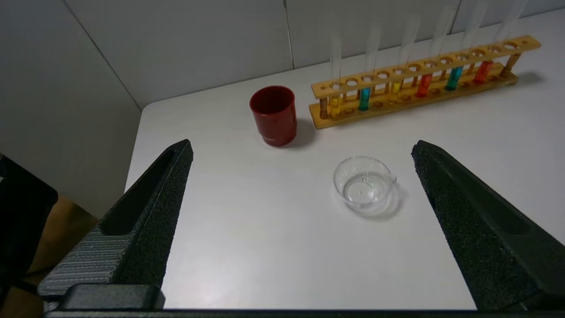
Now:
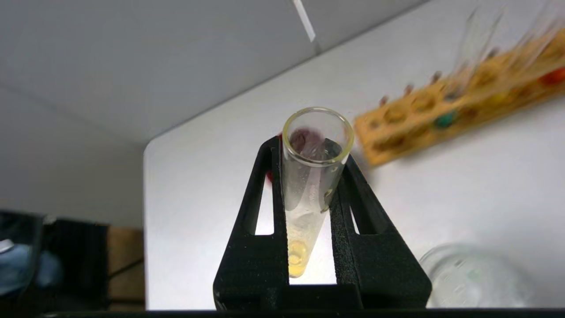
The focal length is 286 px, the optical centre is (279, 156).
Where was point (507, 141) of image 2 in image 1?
[402, 118]
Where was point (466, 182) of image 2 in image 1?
[376, 136]
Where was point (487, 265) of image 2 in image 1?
[382, 178]
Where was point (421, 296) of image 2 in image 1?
on the gripper
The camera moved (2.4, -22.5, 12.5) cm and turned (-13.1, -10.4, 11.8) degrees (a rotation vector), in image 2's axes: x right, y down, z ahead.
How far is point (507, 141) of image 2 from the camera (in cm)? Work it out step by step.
Match in image 1: (402, 118)
Lens distortion: small
Without the rotation = (402, 118) rotated by (13.1, 10.4, -11.8) degrees = (462, 5)
Shift in y = 5 - 141 = -136 px
Pixels from centre = 5 - 156 = -151 px
Depth = (focal length * move down - pixels from centre * move ahead) / shift = (286 * (-22.5) - (-151) * 12.5) / (-136) = (-6435 - (-1887.5)) / (-136) = -4547.5 / (-136) = 33.4 cm
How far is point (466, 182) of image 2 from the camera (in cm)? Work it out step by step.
Match in image 1: (376, 136)
Lens distortion: small
Without the rotation = (376, 136) rotated by (13.1, 10.4, -11.8) degrees = (431, 35)
Shift in y = 35 - 182 = -147 px
Pixels from centre = 35 - 156 = -121 px
Depth = (focal length * move down - pixels from centre * move ahead) / shift = (286 * (-22.5) - (-121) * 12.5) / (-147) = (-6435 - (-1512.5)) / (-147) = -4922.5 / (-147) = 33.5 cm
